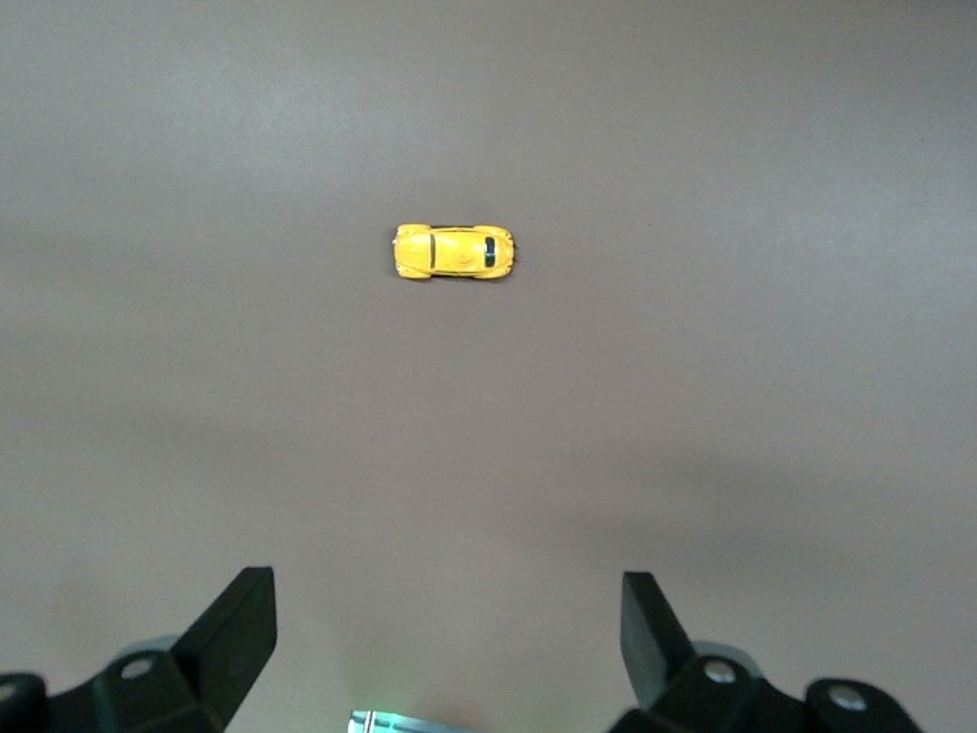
Operator: The car at <480, 251> — how far ahead of the fingertips along the approach axis? Answer in inches. Round it. Leave out the unit.
Robot: 14
Operator: Determine whether the gripper is lined up with the car at <480, 251> to a tolerance of 2 inches.
Robot: no
